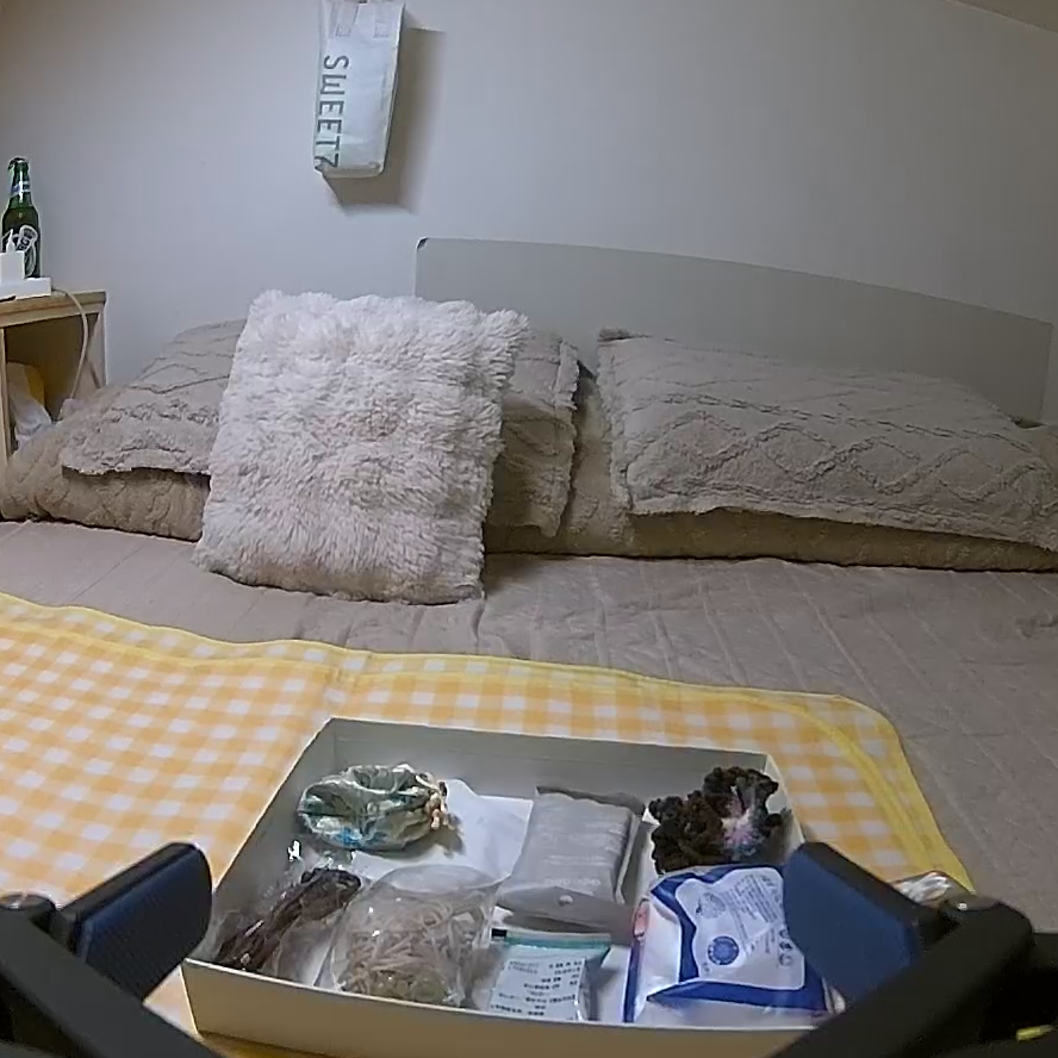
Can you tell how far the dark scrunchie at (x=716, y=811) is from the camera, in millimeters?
around 528 mm

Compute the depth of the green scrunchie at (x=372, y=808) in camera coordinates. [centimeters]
around 53.3 cm

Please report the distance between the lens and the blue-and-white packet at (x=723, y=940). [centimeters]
around 41.5 cm

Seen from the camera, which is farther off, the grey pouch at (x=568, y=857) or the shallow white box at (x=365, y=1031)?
the grey pouch

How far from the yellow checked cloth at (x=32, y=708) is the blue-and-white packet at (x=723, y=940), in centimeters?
around 59.2 cm

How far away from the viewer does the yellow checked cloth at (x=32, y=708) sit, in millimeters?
around 690 mm

